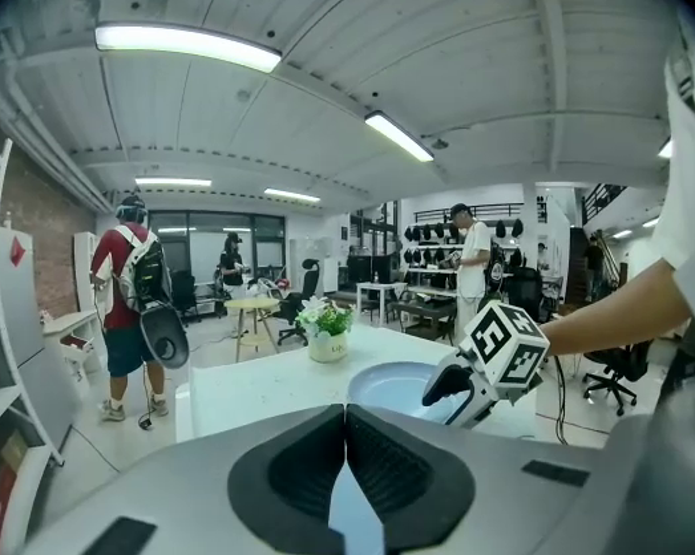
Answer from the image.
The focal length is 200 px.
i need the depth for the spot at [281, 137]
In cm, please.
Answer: 247.3 centimetres.
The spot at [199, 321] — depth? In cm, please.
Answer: 361.0 centimetres.
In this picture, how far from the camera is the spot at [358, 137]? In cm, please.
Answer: 255.1 centimetres.
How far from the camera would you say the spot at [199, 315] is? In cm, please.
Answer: 385.3 centimetres.
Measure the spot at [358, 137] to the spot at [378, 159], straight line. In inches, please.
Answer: 27.1 inches.
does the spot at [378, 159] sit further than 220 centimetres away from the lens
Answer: Yes.
